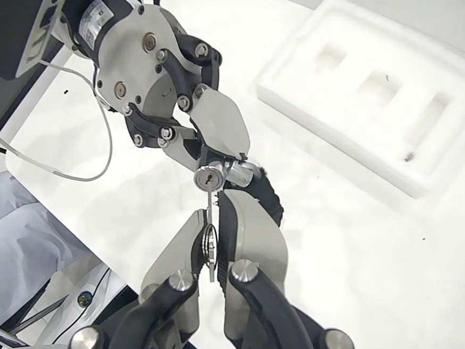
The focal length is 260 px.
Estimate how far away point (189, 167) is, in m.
0.18
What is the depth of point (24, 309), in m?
0.67
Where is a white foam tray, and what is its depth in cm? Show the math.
Position in the image: (389, 97)
Edges: (340, 149), (415, 32)
Apparent size = sqrt((415 - 340)^2 + (149 - 32)^2) = 139 px
Physical size ≈ 20.7 cm
Distance from the camera = focal length * physical size / apparent size = 260 * 20.7 / 139 = 38.7 cm
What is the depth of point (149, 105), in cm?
18.6
